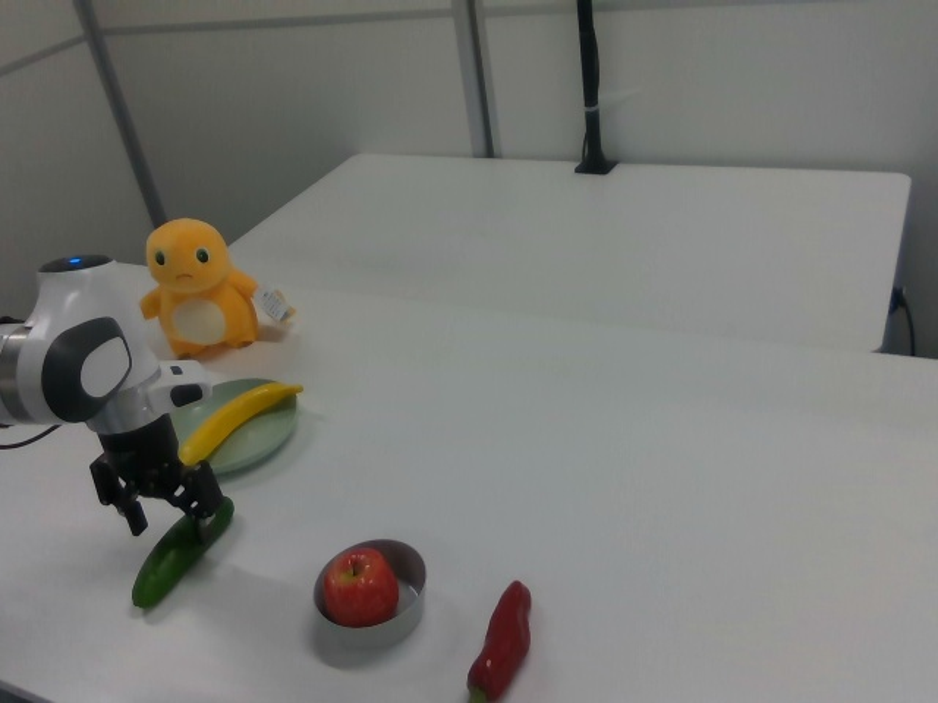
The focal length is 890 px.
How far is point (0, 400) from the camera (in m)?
0.80
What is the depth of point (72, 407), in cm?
80.9
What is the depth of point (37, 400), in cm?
79.4
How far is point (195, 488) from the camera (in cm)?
97.0
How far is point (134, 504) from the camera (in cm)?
103.8
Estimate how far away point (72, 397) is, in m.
0.80
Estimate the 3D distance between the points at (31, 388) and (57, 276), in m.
0.12
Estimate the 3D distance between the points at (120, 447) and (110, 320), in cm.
15.4
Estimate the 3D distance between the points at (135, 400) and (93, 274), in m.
0.14
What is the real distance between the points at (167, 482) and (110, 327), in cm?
21.3
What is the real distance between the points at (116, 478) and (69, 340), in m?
0.28
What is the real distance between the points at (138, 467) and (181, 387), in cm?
9.9
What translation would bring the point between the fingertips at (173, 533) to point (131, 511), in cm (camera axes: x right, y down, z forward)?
-4.7, -2.7, -0.6
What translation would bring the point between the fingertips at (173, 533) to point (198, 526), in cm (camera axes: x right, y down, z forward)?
4.0, -1.6, -3.6
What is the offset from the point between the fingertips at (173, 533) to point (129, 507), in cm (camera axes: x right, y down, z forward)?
-4.9, -3.2, -0.7
